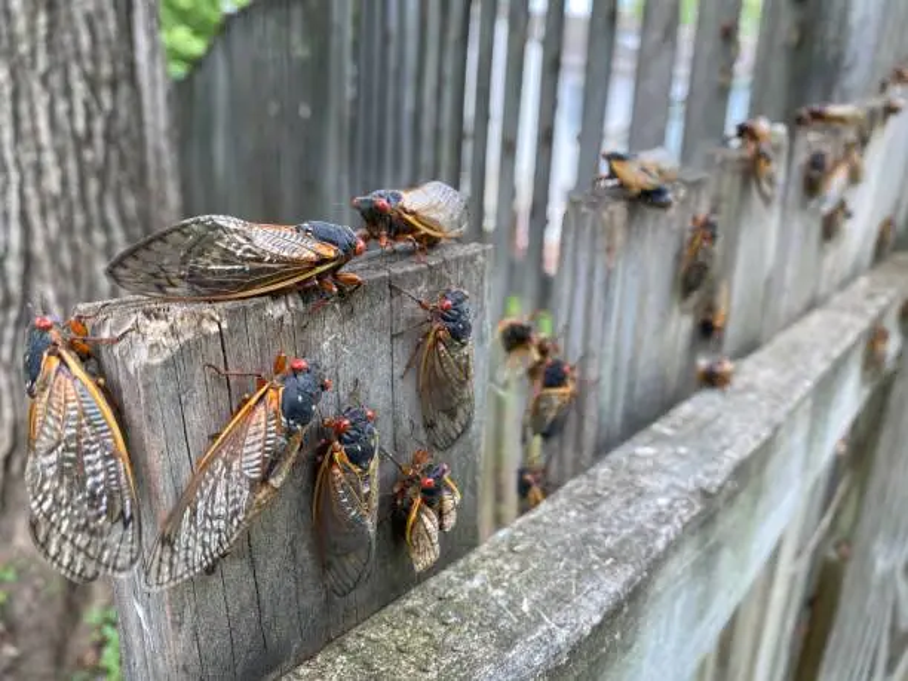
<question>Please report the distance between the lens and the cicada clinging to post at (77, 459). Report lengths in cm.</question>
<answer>16.4 centimeters</answer>
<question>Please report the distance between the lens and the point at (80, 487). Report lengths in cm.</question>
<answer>16.5 centimeters</answer>
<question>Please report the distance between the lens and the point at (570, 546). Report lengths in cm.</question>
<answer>22.1 centimeters</answer>
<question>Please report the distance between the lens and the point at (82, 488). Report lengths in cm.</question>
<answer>16.5 centimeters</answer>
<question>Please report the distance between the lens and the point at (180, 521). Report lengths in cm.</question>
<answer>16.5 centimeters</answer>
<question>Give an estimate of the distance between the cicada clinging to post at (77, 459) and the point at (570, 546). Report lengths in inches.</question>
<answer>3.7 inches</answer>
